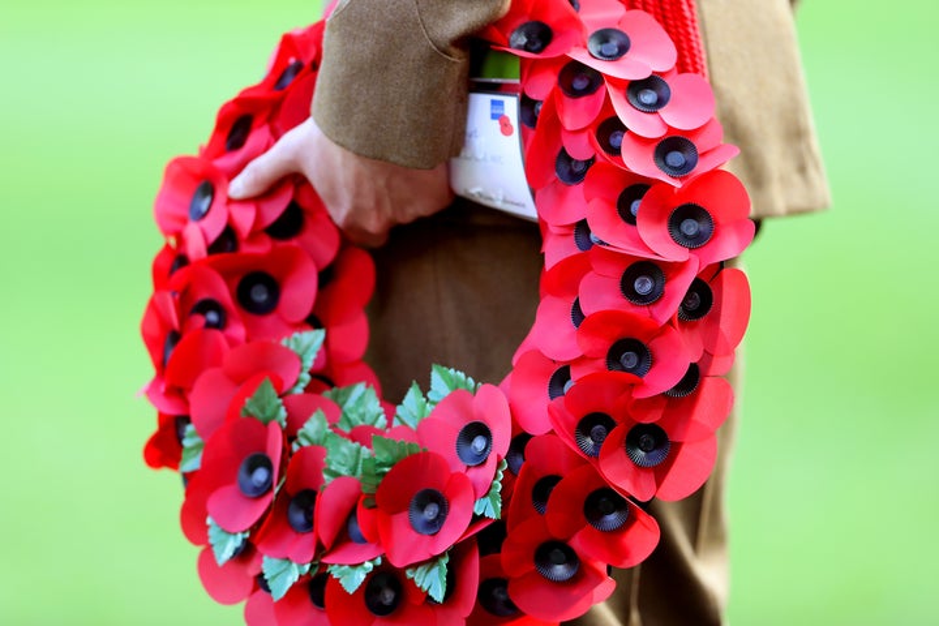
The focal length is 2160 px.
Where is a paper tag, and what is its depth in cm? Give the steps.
Position in the image: (493, 157)
Edges: (485, 93), (501, 210)
Size in the image = √((501 - 485)² + (210 - 93)²) = 118 px
Actual size ≈ 5.8 cm
Depth = focal length × actual size / size in the image = 2160 × 5.8 / 118 = 106.2 cm
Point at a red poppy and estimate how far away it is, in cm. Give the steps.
Position in the image: (698, 219)
Edges: (637, 226), (749, 213)
Size in the image = √((749 - 637)² + (226 - 213)²) = 113 px
Actual size ≈ 5.3 cm
Depth = focal length × actual size / size in the image = 2160 × 5.3 / 113 = 101.3 cm
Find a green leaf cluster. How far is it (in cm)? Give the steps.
Position in the image: (305, 354)
Edges: (296, 393), (309, 330)
Size in the image = √((309 - 296)² + (393 - 330)²) = 64 px
Actual size ≈ 3.4 cm
Depth = focal length × actual size / size in the image = 2160 × 3.4 / 64 = 114.8 cm
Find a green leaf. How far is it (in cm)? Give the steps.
Position in the image: (492, 496)
Edges: (485, 515), (505, 461)
Size in the image = √((505 - 485)² + (515 - 461)²) = 58 px
Actual size ≈ 2.7 cm
Depth = focal length × actual size / size in the image = 2160 × 2.7 / 58 = 100.6 cm
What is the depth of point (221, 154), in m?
1.200
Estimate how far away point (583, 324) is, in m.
1.013
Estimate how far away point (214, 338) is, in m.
1.149
